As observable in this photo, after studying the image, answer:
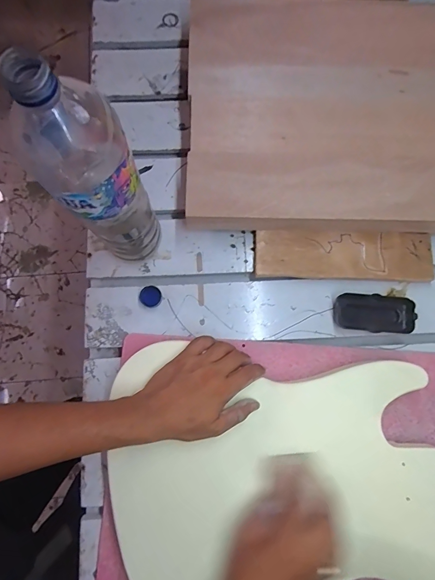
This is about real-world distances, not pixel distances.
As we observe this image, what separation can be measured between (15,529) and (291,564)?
0.446 metres

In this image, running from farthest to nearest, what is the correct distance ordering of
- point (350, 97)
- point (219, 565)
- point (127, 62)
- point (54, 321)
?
point (54, 321), point (127, 62), point (350, 97), point (219, 565)

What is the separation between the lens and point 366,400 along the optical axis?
43.4 cm

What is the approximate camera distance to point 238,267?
519 mm

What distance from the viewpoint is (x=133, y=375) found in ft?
1.409

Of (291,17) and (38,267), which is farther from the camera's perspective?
(38,267)

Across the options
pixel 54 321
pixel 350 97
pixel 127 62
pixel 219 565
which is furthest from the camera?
pixel 54 321

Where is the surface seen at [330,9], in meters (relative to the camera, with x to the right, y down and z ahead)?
(0.176, -0.436, 0.529)

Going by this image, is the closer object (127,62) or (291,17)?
(291,17)

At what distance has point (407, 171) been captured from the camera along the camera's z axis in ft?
1.551

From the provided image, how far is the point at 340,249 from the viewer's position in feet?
1.645

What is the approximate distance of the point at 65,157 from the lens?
0.833ft

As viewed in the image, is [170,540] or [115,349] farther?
[115,349]

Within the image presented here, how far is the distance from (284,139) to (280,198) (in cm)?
9.1

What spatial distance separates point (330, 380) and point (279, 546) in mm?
191

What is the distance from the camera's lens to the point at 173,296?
504 mm

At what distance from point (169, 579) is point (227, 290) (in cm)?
36.2

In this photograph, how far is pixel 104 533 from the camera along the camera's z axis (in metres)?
0.439

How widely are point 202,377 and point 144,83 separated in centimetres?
49.2

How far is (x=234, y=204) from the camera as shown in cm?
46.5

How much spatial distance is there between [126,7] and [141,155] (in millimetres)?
291

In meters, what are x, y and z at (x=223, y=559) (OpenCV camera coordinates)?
(0.007, 0.305, 0.385)

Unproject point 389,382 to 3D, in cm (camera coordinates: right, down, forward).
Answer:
(22.2, 12.0, 44.1)
